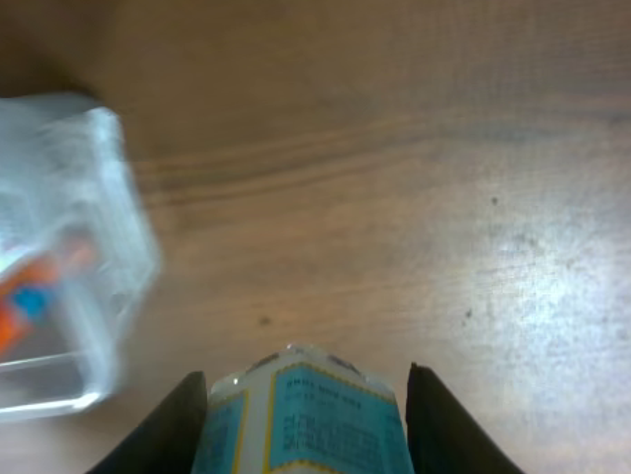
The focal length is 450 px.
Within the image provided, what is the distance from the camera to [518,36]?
22.3 cm

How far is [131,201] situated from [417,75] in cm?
16.8

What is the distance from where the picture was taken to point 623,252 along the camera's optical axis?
26.7 centimetres

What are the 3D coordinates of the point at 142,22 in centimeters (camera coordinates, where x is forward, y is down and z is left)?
(22.2, -11.0, 8.9)

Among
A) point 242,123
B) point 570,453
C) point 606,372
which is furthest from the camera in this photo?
point 570,453

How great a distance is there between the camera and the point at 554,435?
0.326 m

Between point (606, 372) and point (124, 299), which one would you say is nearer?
point (124, 299)

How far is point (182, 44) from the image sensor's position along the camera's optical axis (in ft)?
0.742

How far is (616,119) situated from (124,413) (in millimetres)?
368

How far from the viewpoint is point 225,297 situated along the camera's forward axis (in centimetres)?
28.6

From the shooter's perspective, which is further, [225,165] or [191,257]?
[191,257]

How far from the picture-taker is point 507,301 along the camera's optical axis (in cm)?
28.3

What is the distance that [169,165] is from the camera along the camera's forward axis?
0.252 meters

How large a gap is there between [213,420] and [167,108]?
0.641 ft

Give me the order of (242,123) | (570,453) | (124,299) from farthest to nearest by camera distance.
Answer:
(570,453) → (242,123) → (124,299)

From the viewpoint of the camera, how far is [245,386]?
0.088 m

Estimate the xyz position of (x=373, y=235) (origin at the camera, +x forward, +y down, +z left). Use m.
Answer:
(0.267, -0.001, -0.034)

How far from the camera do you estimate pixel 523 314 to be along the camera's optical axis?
28.6 cm

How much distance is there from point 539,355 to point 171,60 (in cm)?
28.6

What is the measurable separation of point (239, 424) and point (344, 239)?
0.194m

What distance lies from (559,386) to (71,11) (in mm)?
370

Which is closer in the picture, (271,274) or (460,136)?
(460,136)

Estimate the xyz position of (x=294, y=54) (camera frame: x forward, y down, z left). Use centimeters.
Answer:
(22.8, -9.3, 1.1)
